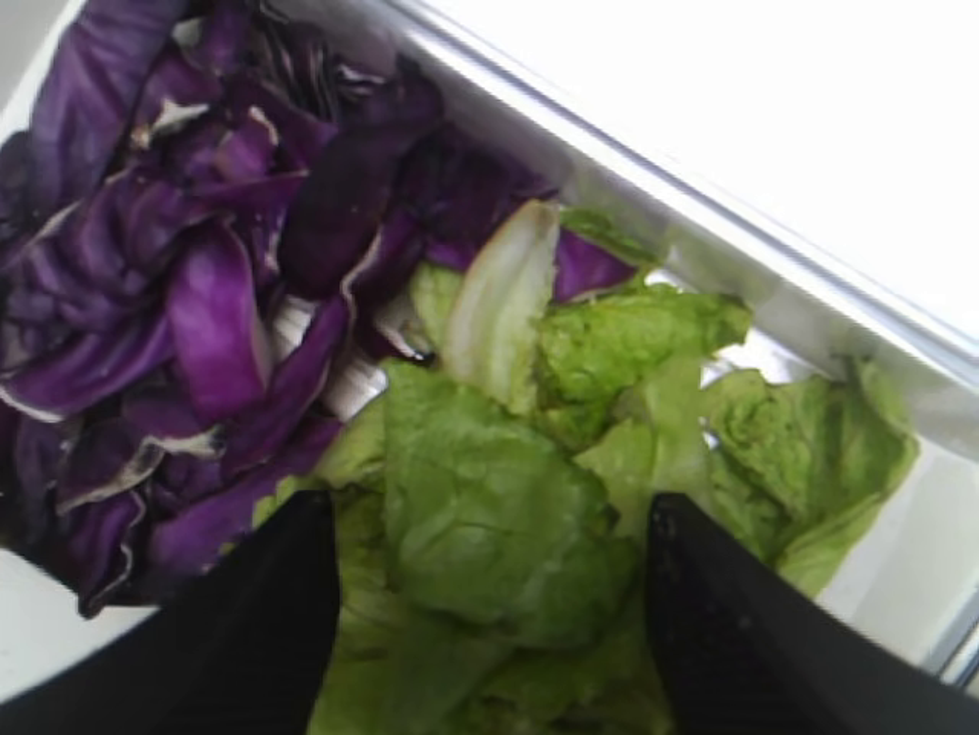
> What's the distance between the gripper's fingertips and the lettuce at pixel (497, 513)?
About 0.006 meters from the lettuce at pixel (497, 513).
